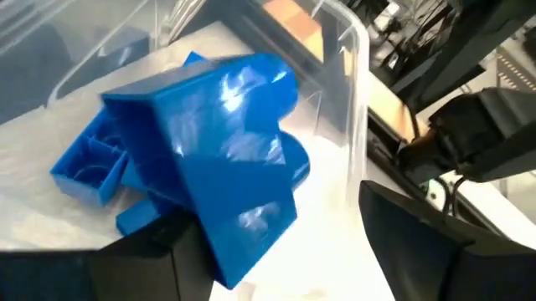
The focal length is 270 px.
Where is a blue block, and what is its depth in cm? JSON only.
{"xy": [86, 171], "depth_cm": 19.1}
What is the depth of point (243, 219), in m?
0.082
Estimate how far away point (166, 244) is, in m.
0.059
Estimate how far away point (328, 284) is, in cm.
28.3
